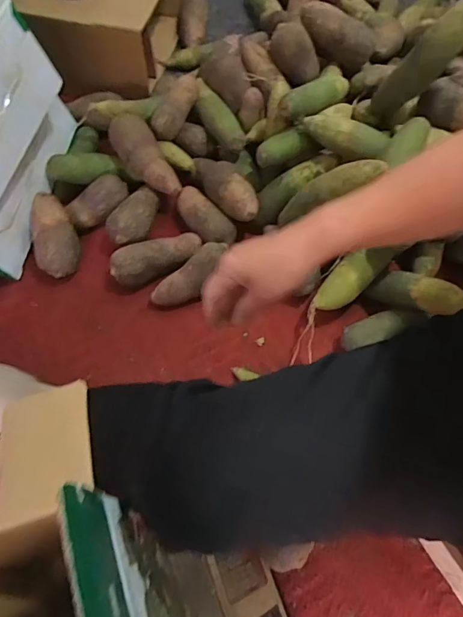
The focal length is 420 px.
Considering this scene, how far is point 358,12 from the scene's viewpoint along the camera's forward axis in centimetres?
102.2

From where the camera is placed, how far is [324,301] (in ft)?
2.220

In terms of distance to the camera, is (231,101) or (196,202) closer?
(196,202)

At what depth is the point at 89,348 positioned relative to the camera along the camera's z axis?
28.27 inches

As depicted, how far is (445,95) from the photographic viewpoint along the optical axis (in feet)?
2.113

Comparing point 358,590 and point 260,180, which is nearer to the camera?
point 358,590

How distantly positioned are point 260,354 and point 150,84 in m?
0.720

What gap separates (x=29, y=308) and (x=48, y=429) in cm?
52.3

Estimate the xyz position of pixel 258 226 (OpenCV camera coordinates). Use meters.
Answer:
(0.051, -0.155, 0.786)

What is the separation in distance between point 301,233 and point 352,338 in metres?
0.359

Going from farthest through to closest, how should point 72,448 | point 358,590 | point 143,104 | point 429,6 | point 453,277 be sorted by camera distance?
point 429,6 → point 143,104 → point 453,277 → point 358,590 → point 72,448

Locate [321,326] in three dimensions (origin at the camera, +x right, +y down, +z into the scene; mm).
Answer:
(158, 32, 732)

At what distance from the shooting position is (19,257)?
75.8 centimetres

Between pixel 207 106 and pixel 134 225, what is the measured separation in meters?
0.292

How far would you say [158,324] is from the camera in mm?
740

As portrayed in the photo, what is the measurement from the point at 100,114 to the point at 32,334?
1.466 ft

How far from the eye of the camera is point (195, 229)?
0.760 metres

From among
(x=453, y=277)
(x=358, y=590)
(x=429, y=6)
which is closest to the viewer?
(x=358, y=590)

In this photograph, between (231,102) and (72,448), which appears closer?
(72,448)

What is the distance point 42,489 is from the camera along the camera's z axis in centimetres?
26.6

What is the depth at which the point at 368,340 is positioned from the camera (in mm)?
648

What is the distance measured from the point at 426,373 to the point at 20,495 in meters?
0.347

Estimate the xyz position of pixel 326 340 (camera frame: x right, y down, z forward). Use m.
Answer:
(0.166, 0.055, 0.723)
